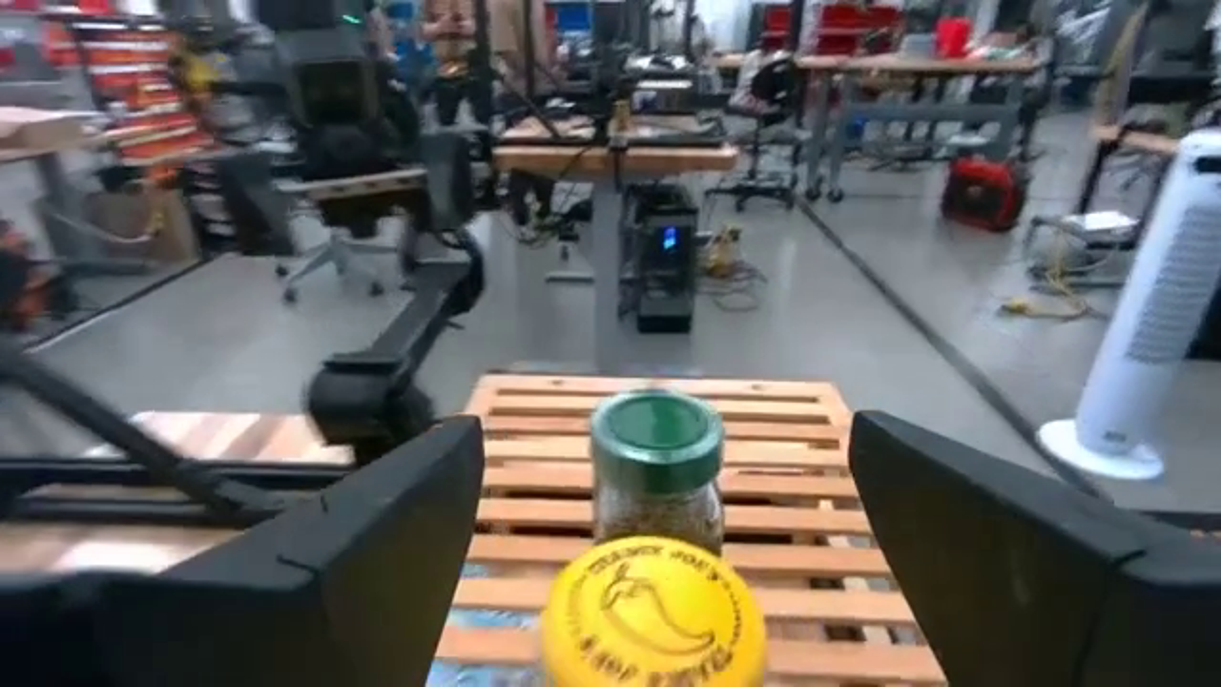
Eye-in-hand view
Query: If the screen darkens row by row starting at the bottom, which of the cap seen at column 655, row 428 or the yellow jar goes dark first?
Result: the yellow jar
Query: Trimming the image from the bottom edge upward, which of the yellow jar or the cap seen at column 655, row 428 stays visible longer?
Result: the cap
